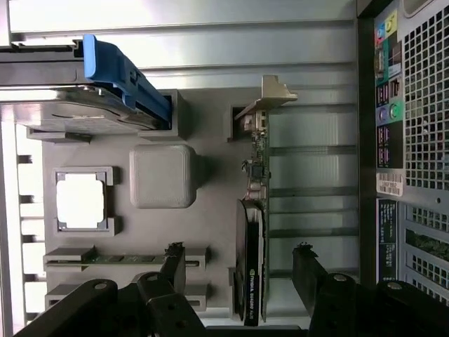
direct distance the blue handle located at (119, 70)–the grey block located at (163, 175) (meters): 0.049
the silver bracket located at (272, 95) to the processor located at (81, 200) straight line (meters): 0.201
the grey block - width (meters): 0.029
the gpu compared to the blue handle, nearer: blue handle
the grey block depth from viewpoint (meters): 0.122
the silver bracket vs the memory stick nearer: silver bracket
